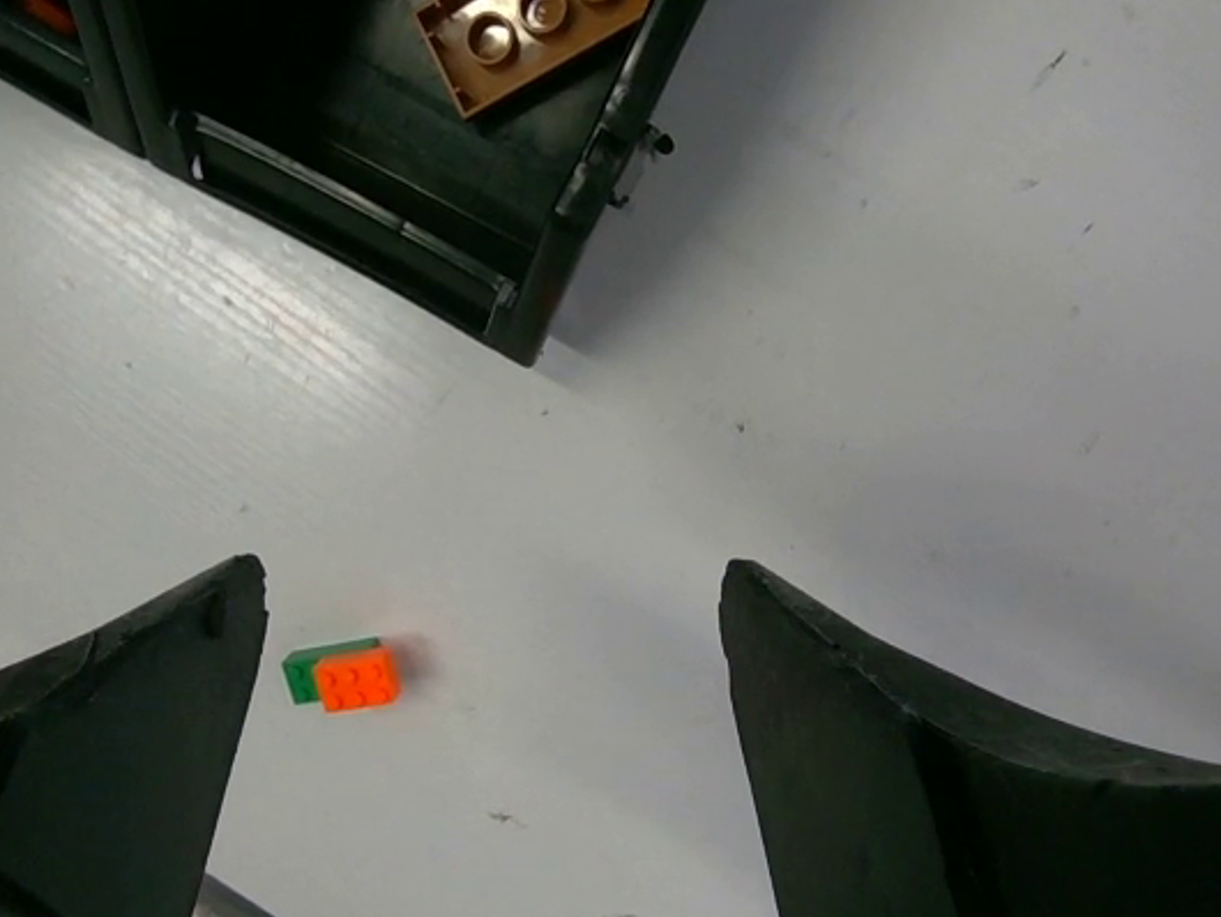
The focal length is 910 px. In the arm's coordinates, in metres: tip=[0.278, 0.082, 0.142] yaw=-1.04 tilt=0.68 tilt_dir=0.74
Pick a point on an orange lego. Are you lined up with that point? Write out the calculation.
Orange lego: at (360, 678)
Going straight down, the gripper lands at: (578, 434)
Gap right in the picture ≈ -0.067 m
Gap up in the picture ≈ -0.078 m
Picture right, in the arm's axes = (cos(yaw), sin(yaw)) = (cos(-1.04), sin(-1.04)) = (0.506, -0.862)
Picture up, in the arm's axes = (-sin(yaw), cos(yaw)) = (0.862, 0.506)
Move = gap right × picture right + gap up × picture up = -0.067 × (0.506, -0.862) + (-0.078) × (0.862, 0.506) = (-0.101, 0.018) m
Target = tip + move = (0.278, 0.082) + (-0.101, 0.018) = (0.177, 0.100) m
Length of the move = √((-0.101)² + 0.018²) = 0.103 m
Lined up (within 0.02 m)? 0.103 ≥ 0.02, so no
